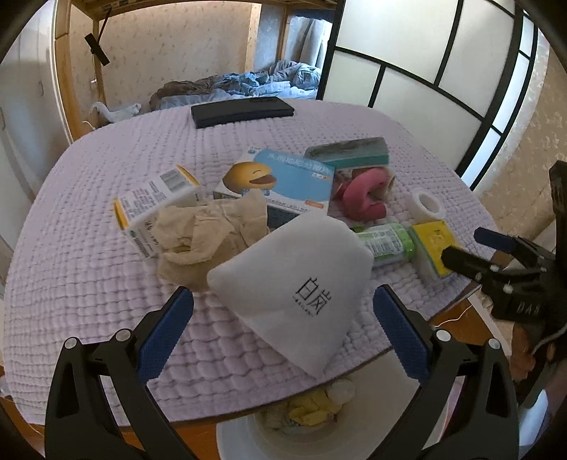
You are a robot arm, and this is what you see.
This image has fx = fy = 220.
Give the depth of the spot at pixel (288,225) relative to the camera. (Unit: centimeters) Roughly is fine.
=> ~10 cm
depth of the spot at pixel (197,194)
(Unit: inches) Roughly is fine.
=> ~5 in
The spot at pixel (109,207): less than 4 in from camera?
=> no
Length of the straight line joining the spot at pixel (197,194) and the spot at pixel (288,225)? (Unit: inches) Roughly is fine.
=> ~3 in
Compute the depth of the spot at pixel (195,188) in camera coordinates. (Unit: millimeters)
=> ~129 mm
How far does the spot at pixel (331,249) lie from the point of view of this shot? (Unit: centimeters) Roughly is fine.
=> ~10 cm
